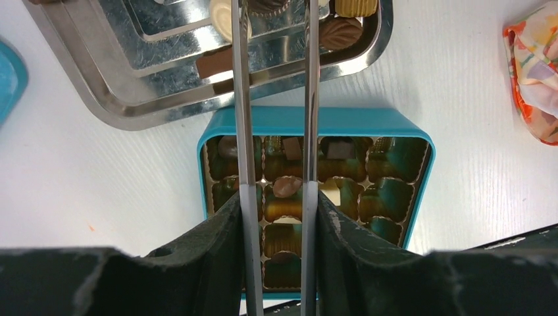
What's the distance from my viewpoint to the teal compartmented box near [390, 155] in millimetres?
258mm
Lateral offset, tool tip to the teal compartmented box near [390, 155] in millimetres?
99mm to the right
